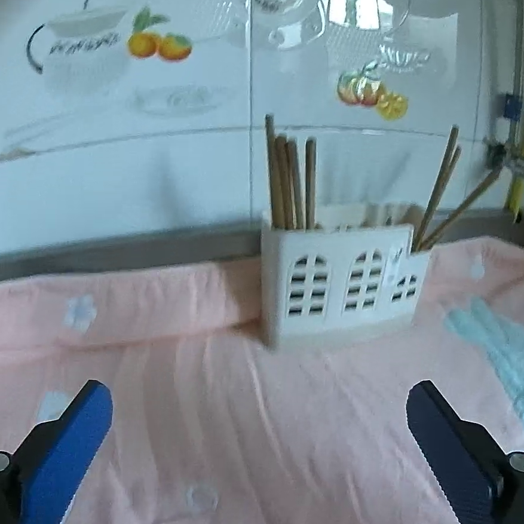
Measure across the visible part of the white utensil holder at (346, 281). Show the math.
Physical size: about 15.2 cm
Edge pixels: (342, 205), (349, 341)
Size in the image = sqrt((349 - 342)^2 + (341 - 205)^2) = 136 px
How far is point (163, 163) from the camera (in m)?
0.36
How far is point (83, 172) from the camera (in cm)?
34.5
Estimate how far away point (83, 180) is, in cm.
35.0
